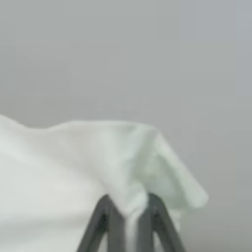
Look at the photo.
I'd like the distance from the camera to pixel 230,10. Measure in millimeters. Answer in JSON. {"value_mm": 469}
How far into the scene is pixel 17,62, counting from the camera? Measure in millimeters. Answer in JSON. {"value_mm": 493}
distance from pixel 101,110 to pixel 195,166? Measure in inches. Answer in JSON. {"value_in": 6.0}
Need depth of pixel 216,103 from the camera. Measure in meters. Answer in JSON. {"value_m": 0.523}
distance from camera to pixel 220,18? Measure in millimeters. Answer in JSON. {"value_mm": 472}
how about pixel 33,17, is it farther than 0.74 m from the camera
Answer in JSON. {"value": false}
